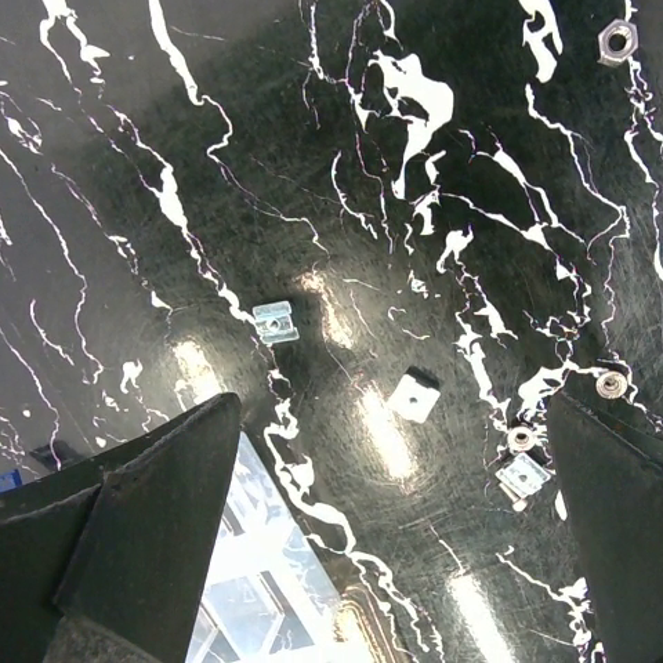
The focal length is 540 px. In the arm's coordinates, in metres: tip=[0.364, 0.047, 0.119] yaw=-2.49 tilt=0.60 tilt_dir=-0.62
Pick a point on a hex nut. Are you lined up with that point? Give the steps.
Hex nut: at (618, 40)
Where the gripper would land if lowered straight down: (439, 310)
Gap right in the picture ≈ 0.067 m
Gap up in the picture ≈ 0.109 m
Picture right, in the arm's axes = (cos(yaw), sin(yaw)) = (cos(-2.49), sin(-2.49)) = (-0.795, -0.606)
Picture up, in the arm's axes = (-sin(yaw), cos(yaw)) = (0.606, -0.795)
Move = gap right × picture right + gap up × picture up = 0.067 × (-0.795, -0.606) + 0.109 × (0.606, -0.795) = (0.013, -0.127) m
New position = tip + move = (0.364, 0.047) + (0.013, -0.127) = (0.377, -0.080) m
Length of the move = √(0.013² + (-0.127)²) = 0.128 m
Lined up (within 0.02 m)? 0.128 ≥ 0.02, so no
